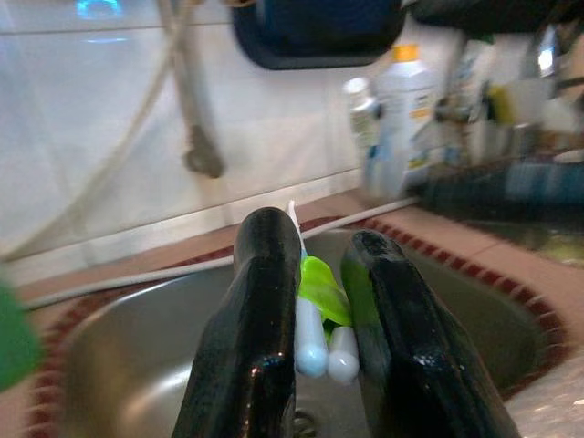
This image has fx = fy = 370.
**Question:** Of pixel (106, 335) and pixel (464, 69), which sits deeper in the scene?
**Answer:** Pixel (464, 69).

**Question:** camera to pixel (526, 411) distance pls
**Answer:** 21.4 centimeters.

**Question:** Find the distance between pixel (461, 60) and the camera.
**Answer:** 65.1 centimeters.

